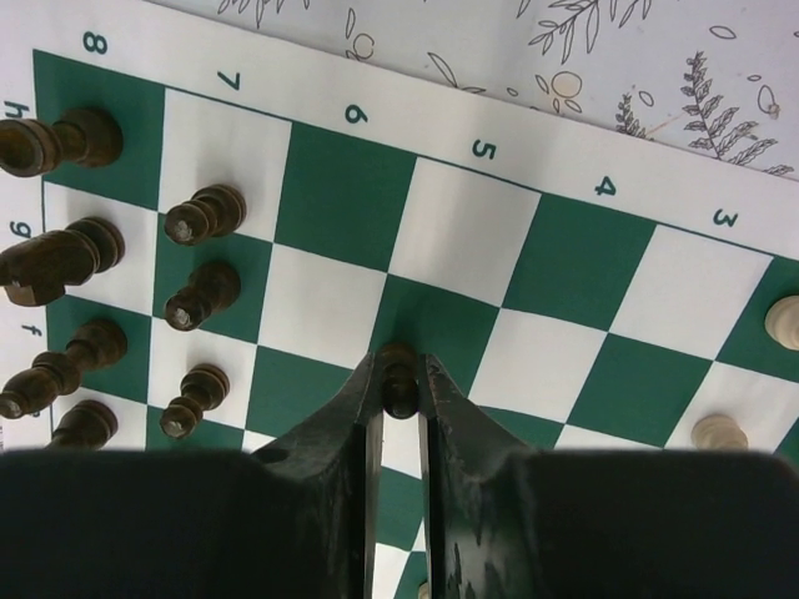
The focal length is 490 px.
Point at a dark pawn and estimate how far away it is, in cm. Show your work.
Location: (212, 290)
Edges: (188, 283), (216, 312)
Apparent size = sqrt((216 - 188)^2 + (312 - 283)^2) = 40 px
Physical size ≈ 1.1 cm
Depth = focal length * physical size / apparent size = 490 * 1.1 / 40 = 13.5 cm
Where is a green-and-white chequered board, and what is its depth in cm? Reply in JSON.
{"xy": [589, 273], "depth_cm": 15.0}
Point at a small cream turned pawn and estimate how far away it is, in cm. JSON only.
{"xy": [717, 431], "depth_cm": 16.2}
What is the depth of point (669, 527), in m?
0.030
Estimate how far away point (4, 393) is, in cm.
13.3
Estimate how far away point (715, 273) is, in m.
0.148
